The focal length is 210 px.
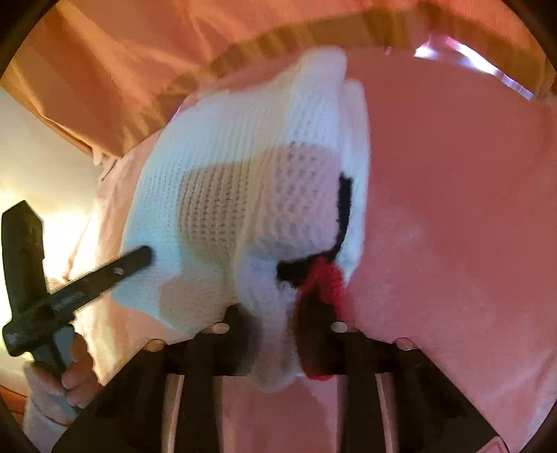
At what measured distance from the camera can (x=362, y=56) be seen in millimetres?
204

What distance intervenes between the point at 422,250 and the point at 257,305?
108mm

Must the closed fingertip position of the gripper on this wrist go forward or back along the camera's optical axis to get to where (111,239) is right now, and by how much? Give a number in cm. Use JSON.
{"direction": "forward", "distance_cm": 18.5}

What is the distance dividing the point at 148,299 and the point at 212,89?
357 millimetres

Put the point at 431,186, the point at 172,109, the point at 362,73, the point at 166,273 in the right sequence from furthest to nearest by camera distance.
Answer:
the point at 172,109, the point at 362,73, the point at 166,273, the point at 431,186

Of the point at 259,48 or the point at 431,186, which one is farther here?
the point at 259,48

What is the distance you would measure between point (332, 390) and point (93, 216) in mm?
642

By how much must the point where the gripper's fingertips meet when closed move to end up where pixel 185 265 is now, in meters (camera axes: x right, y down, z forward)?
(-0.066, -0.014, 0.013)

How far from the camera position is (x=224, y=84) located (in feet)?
1.00

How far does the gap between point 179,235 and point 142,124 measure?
1.264 ft

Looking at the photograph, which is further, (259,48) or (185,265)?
(259,48)

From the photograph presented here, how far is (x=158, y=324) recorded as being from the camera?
0.622 ft

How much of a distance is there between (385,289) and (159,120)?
48.3cm

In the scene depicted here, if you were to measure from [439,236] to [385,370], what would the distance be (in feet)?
0.32

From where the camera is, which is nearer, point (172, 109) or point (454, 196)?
point (454, 196)

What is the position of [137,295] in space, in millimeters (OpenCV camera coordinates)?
(-114, 51, 144)

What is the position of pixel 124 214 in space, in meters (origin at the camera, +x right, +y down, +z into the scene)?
(-0.275, -0.033, 0.317)

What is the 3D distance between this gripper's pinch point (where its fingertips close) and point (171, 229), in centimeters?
9.0

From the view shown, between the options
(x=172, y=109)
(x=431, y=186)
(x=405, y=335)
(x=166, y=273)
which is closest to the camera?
(x=405, y=335)

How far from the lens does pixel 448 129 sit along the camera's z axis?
0.13 meters

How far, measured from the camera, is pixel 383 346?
6.9cm

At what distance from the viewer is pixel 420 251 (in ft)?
0.39

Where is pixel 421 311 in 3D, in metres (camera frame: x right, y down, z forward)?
(0.089, 0.048, 0.105)

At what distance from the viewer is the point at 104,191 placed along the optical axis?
43.3 cm

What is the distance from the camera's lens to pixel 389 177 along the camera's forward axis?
142 mm

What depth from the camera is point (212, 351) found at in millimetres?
64

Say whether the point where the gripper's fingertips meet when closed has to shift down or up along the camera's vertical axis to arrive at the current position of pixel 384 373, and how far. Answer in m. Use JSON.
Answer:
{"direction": "down", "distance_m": 0.018}
